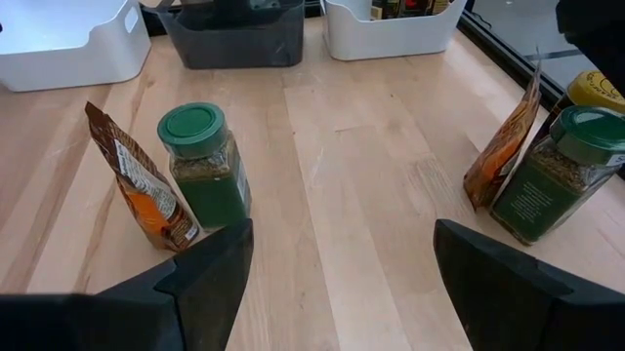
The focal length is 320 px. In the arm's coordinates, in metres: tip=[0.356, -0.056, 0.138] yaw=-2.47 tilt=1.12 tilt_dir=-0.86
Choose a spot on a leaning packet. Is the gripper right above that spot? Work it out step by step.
Leaning packet: at (136, 186)
Spot straight below the gripper: below the picture
Error right in the picture ≈ -0.127 m
Error up in the picture ≈ 0.070 m
Picture right, in the arm's axes = (cos(yaw), sin(yaw)) = (cos(-2.47), sin(-2.47)) = (-0.783, -0.622)
Picture up, in the arm's axes = (-sin(yaw), cos(yaw)) = (0.622, -0.783)
Move = error right · picture right + error up · picture up = -0.127 · (-0.783, -0.622) + 0.070 · (0.622, -0.783) = (0.143, 0.024) m
Target = tip + move = (0.356, -0.056) + (0.143, 0.024) = (0.499, -0.032) m
Length of the move = √(0.143² + 0.024²) = 0.145 m
Lined up (within 0.02 m)? 0.145 ≥ 0.02, so no
